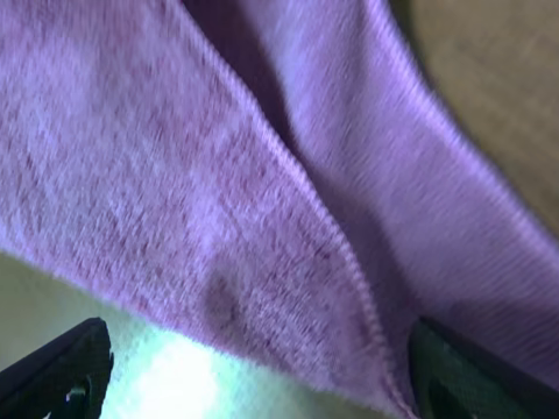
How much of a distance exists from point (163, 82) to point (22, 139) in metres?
0.073

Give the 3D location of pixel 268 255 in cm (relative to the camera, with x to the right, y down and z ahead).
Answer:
(-0.4, 1.5, 12.3)

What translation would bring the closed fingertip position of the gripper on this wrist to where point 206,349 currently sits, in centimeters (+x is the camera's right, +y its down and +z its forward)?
(-1.9, 1.5, 3.7)

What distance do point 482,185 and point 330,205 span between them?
0.044 meters

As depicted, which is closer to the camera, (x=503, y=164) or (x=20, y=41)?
(x=503, y=164)

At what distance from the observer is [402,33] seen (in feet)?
0.412

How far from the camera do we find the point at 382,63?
12.1 cm

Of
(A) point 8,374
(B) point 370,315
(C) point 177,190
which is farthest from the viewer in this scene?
(C) point 177,190

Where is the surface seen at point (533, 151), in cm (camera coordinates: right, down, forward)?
(7.3, -1.7, 11.3)

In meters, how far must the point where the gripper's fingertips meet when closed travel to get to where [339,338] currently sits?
0.033

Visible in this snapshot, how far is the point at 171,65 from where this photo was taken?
0.142 metres

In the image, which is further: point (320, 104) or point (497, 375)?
point (320, 104)

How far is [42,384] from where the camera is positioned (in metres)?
0.064

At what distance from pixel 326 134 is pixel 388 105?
0.021 metres

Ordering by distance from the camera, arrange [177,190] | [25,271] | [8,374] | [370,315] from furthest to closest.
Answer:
[25,271], [177,190], [370,315], [8,374]

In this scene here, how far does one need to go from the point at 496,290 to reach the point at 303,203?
0.060m

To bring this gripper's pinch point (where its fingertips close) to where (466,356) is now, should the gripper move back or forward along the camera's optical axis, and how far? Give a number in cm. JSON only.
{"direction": "back", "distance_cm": 2.1}

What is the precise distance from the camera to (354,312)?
11.6 cm

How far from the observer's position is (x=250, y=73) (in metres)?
0.135

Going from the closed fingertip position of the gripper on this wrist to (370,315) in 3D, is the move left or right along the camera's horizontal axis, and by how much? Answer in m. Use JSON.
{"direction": "right", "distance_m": 0.034}

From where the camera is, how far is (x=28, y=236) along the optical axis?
152 millimetres

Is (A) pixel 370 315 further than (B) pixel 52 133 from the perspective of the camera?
No

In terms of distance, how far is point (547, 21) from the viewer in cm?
11.5

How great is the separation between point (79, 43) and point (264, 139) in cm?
9.6

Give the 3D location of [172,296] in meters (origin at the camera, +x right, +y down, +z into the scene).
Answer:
(-0.038, 0.031, 0.132)

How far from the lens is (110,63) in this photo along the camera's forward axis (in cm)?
14.9

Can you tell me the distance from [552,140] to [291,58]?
0.082 metres
